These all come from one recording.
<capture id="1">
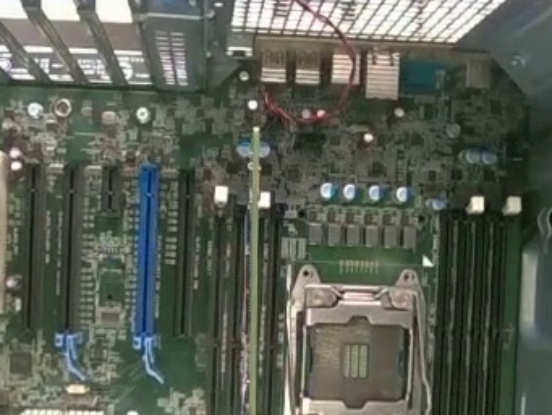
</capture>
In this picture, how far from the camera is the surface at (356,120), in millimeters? 364 mm.
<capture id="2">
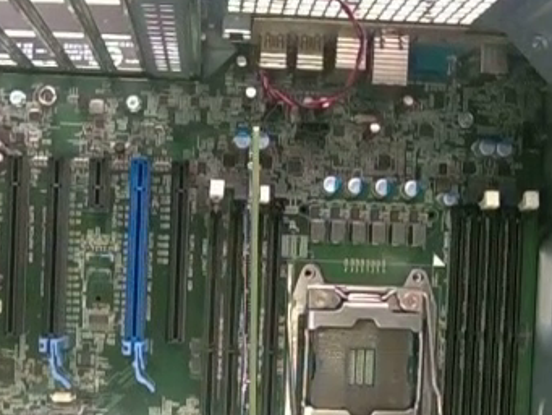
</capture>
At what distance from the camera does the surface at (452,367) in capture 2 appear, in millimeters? 331 mm.
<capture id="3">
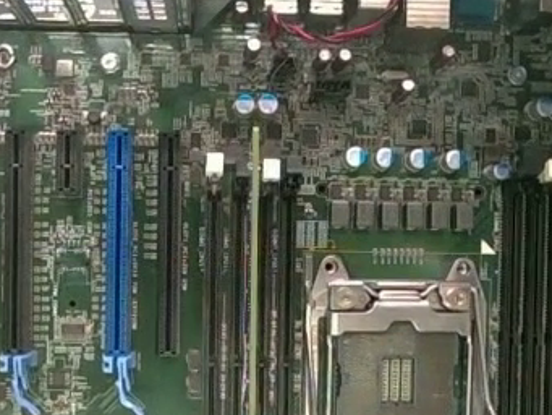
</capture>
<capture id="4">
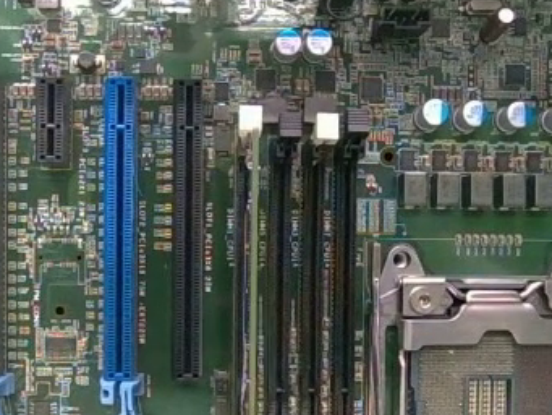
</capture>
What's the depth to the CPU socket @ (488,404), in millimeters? 202 mm.
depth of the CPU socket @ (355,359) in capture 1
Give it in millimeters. 349 mm.
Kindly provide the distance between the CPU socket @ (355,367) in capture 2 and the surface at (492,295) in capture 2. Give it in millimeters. 81 mm.
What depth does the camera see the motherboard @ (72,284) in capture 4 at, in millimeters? 193 mm.
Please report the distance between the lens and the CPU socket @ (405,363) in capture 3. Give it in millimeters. 267 mm.
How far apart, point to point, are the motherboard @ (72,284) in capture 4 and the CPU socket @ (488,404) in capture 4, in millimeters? 137 mm.
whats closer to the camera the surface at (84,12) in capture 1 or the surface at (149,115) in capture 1 The surface at (84,12) in capture 1.
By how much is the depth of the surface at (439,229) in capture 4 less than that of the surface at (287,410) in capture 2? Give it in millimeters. 112 mm.
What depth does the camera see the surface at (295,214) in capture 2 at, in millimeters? 331 mm.
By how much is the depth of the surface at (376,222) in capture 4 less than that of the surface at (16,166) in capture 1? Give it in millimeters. 123 mm.
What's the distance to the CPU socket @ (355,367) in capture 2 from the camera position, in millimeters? 325 mm.
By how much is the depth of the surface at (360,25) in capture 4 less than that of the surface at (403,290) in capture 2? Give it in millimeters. 119 mm.
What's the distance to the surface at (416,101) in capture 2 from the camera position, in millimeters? 344 mm.
